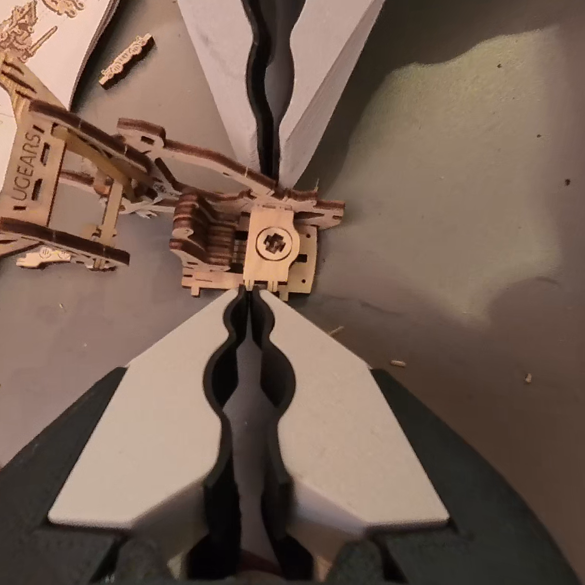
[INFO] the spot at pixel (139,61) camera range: 198 millimetres
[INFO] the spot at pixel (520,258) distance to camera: 157 millimetres
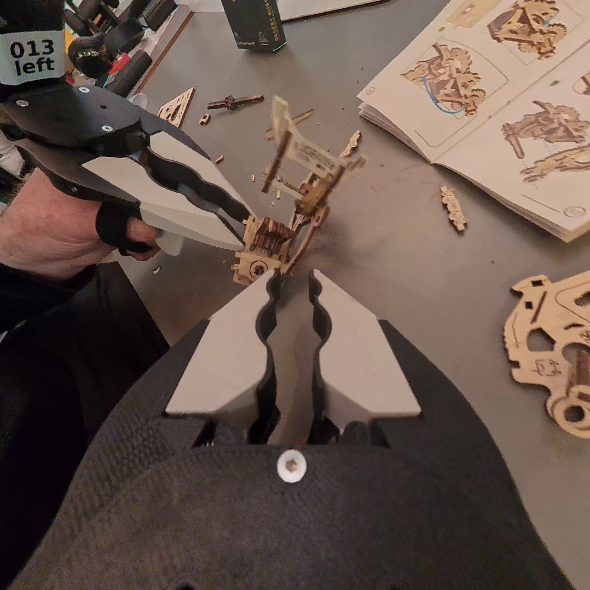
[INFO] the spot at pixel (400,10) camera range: 226 millimetres
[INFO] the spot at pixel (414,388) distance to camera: 69 millimetres
